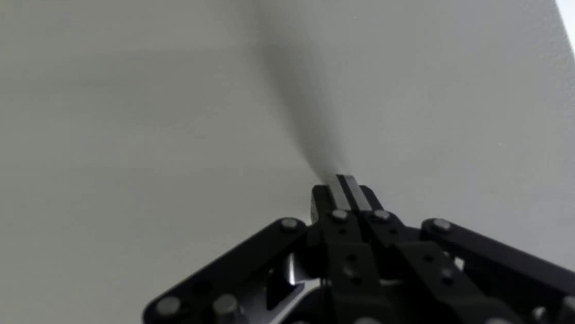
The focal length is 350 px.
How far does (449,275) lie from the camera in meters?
0.093

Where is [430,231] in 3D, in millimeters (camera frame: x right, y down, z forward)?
(48, 23, 121)

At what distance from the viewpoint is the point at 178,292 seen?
9.0 centimetres

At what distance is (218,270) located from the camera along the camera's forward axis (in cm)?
9.8

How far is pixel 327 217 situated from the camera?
0.413 feet

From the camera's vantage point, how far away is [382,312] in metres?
0.077

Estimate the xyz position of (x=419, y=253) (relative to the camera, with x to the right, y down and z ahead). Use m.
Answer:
(0.037, 0.026, 0.101)

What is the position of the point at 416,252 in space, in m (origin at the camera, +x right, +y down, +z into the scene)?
(0.036, 0.026, 0.102)

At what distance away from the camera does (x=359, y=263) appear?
95mm

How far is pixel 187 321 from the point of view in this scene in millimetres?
82

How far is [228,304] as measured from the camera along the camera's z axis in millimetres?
87

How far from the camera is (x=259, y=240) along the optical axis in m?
0.113
